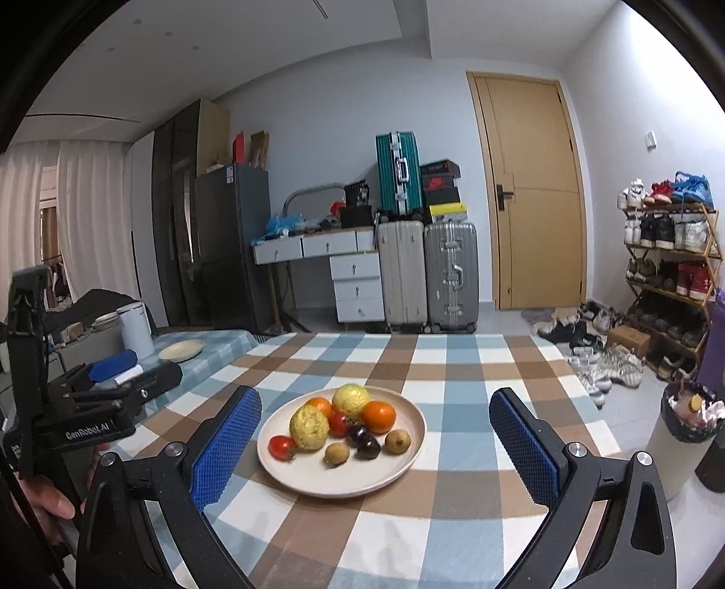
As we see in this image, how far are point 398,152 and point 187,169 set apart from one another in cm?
216.6

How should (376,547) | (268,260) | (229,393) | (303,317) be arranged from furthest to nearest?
1. (303,317)
2. (268,260)
3. (229,393)
4. (376,547)

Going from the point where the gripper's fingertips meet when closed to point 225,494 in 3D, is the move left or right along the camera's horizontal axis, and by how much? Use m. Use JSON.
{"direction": "left", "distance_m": 0.169}

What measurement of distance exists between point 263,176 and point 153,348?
6.926 feet

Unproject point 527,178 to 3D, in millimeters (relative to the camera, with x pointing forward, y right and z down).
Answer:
(2243, 1520, -1350)

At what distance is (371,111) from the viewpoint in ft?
7.58

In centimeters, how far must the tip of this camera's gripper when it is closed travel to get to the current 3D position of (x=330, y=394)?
29.3

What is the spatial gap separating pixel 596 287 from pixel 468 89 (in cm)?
245.7

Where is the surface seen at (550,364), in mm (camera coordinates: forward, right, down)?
(444, 330, 96)

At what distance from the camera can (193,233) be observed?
2.30 meters

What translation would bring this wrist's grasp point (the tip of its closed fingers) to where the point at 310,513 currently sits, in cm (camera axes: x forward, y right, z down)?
(8.7, -6.5, 15.9)

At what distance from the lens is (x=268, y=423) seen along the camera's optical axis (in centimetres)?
32.6

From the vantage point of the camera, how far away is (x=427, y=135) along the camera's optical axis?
229.8cm

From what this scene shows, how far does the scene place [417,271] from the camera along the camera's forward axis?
200.0 centimetres

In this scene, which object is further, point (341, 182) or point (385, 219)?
point (341, 182)

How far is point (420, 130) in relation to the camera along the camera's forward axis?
2.29 m

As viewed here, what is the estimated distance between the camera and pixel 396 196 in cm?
201.4

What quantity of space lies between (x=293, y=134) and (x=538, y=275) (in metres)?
2.99

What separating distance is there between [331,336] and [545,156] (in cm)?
286.3

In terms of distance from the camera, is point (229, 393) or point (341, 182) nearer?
point (229, 393)

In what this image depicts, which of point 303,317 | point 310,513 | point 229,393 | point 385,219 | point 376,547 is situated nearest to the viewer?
point 376,547

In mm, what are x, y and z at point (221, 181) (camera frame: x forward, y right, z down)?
(2029, -1389, -1191)

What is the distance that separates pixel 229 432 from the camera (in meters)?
0.08

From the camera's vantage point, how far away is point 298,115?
2.42 metres

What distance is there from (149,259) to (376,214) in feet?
9.24

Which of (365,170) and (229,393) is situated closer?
(229,393)

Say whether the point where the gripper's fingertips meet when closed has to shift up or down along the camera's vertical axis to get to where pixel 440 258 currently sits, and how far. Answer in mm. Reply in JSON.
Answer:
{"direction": "up", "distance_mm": 430}
